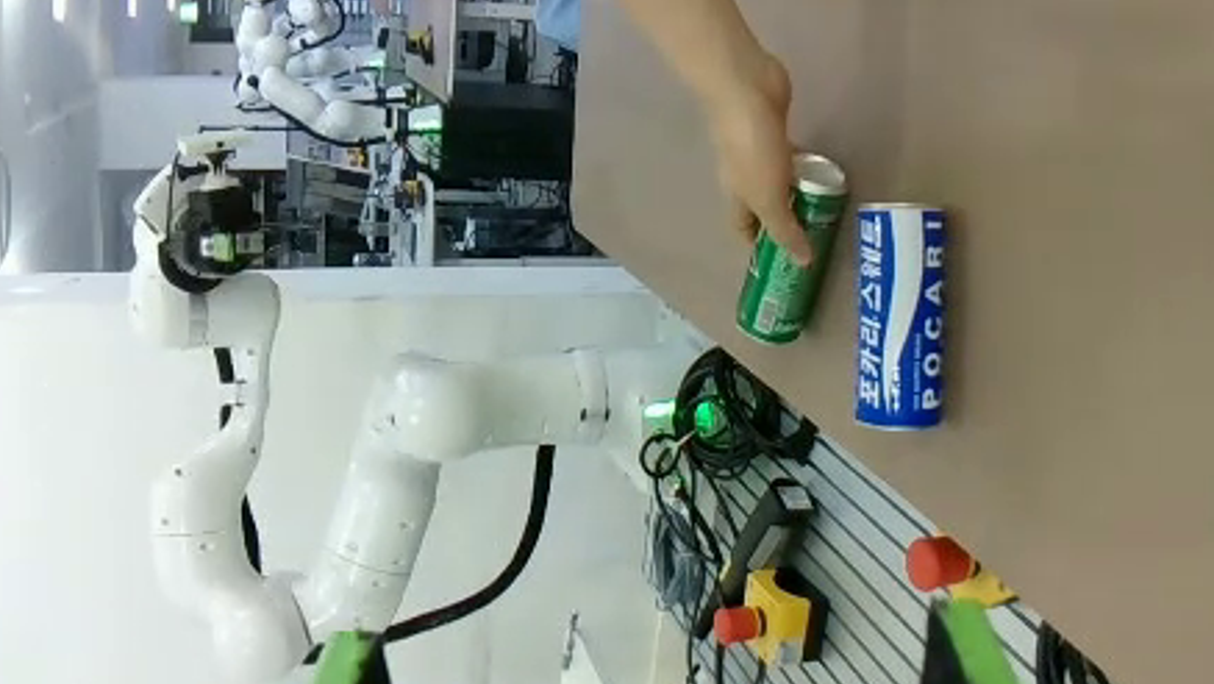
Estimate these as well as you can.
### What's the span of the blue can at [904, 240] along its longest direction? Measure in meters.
0.130 meters

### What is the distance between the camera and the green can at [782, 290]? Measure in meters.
0.700 meters

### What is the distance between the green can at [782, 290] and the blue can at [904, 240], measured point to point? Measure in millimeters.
148 millimeters

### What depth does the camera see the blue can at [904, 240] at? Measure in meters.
0.561 meters

